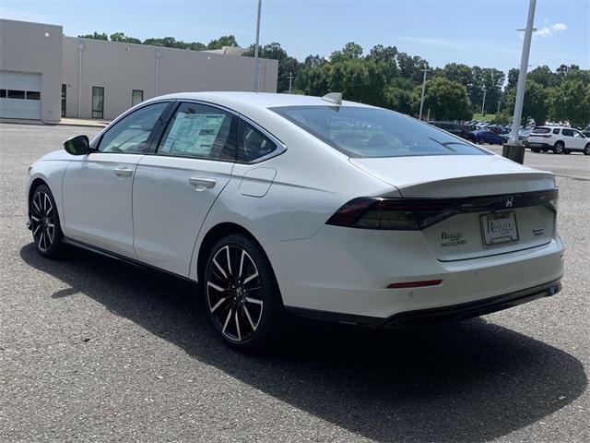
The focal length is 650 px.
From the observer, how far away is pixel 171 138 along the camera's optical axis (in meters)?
4.97

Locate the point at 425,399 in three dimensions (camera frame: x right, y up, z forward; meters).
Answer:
(0.74, -1.00, 3.67)

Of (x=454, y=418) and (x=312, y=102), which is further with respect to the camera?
(x=312, y=102)

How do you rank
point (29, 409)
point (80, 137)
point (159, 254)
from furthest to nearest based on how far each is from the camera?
point (80, 137) > point (159, 254) > point (29, 409)

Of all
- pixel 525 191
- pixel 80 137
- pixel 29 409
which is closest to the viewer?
pixel 29 409

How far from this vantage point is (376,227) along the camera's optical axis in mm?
3463

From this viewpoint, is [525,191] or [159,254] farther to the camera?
[159,254]

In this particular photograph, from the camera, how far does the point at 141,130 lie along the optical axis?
5.34m

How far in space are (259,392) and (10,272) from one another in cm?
322

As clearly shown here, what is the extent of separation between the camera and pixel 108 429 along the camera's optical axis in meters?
3.21

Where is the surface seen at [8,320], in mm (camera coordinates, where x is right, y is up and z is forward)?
(-2039, -706, 4629)

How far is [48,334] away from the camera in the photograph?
4.40 metres

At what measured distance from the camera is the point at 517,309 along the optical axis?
5418mm

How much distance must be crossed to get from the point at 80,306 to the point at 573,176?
741 inches

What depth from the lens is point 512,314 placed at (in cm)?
529

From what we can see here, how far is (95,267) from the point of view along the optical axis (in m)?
6.24

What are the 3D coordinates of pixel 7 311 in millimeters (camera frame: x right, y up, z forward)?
(-2130, -667, 4820)

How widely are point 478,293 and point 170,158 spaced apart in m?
2.43

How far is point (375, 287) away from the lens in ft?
11.3

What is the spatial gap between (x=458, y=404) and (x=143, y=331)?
221cm

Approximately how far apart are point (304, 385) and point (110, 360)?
1.23 metres

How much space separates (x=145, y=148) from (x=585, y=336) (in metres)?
3.65
